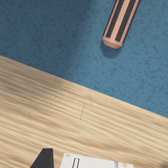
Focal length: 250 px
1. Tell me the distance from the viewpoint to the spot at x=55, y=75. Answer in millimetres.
179 millimetres
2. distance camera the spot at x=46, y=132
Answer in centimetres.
18.7 centimetres
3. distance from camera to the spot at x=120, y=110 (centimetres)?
18.0 centimetres
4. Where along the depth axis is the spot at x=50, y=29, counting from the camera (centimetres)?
17.4 centimetres
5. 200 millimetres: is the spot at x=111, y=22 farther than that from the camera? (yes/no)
no
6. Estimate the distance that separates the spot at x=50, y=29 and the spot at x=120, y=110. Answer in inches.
3.0 inches
